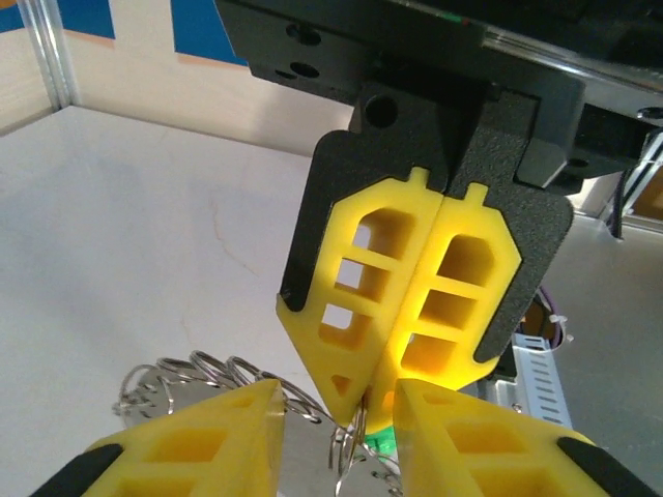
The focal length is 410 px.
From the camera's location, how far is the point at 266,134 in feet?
2.463

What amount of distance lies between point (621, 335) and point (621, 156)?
0.492 meters

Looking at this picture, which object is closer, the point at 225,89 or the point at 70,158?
the point at 70,158

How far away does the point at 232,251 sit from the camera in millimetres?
511

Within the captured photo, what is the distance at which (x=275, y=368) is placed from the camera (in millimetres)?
389

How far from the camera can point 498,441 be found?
2.75 inches

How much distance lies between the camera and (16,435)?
31.3cm

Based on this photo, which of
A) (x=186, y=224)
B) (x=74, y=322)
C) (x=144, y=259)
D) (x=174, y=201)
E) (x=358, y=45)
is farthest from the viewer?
(x=174, y=201)

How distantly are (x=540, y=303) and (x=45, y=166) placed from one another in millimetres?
720

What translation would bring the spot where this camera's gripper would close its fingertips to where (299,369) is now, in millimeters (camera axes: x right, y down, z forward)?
(-33, 82, 298)

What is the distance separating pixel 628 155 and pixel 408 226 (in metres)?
0.059

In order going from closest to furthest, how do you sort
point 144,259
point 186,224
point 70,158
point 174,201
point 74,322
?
point 74,322 < point 144,259 < point 186,224 < point 174,201 < point 70,158

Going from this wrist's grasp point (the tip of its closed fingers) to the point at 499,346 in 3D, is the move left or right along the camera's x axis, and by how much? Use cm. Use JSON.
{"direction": "right", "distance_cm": 3.5}

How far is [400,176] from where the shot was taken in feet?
0.255

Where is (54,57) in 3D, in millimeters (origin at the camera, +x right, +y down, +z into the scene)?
(-506, -347, 734)

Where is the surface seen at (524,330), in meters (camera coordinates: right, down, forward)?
(0.224, 0.097, 0.472)

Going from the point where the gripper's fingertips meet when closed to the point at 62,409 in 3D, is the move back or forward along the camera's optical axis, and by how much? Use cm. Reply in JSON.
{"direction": "forward", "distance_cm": 23.9}

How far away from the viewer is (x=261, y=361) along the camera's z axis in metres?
0.392

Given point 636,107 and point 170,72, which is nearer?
point 636,107

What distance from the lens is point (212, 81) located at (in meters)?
0.716

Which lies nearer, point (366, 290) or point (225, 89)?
point (366, 290)

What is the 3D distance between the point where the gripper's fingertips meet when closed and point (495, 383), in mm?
368

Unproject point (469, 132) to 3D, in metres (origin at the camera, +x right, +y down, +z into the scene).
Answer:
(0.026, -0.022, 0.076)

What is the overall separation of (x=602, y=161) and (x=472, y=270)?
0.046m

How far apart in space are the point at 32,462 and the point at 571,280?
24.25 inches

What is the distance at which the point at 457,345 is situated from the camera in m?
0.089

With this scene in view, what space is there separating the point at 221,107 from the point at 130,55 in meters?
0.182
